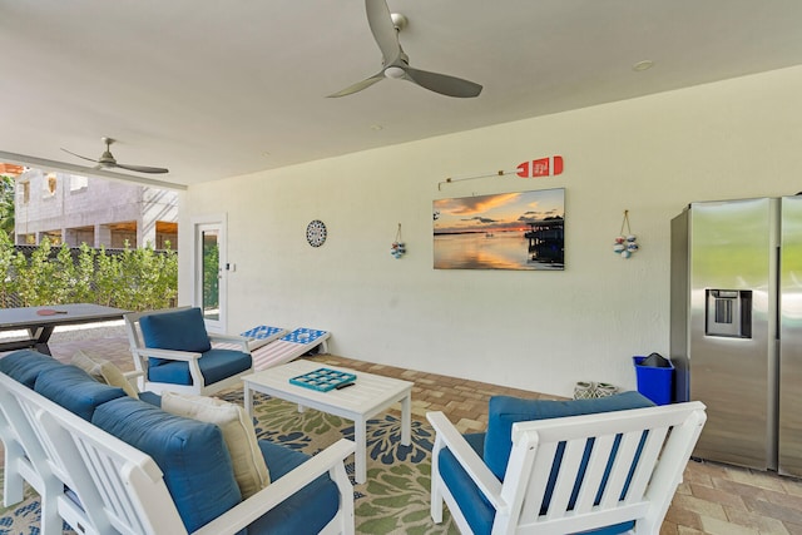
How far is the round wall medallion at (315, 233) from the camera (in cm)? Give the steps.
Edges: (316, 219), (316, 247)
True span ≈ 39.2 cm
Apparent span = 247 - 219 = 28 px
Focal length ≈ 360 px
Depth = focal length × true span / apparent span = 360 × 39.2 / 28 = 504.0 cm
